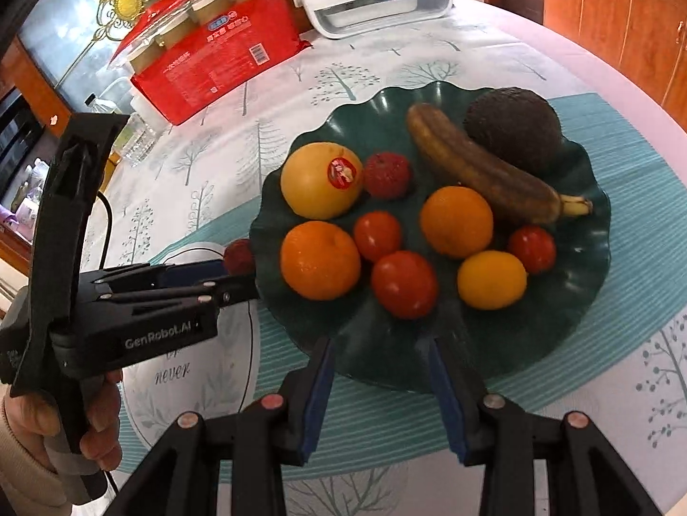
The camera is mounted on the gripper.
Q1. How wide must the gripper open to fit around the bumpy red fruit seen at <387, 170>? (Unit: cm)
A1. 3.0 centimeters

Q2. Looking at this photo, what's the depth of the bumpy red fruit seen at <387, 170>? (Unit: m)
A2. 0.176 meters

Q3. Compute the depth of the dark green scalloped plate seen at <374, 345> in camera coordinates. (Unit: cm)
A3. 14.6 centimeters

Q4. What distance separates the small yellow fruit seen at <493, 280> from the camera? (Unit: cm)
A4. 13.5 centimeters

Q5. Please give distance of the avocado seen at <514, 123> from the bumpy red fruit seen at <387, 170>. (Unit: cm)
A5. 8.7 centimeters

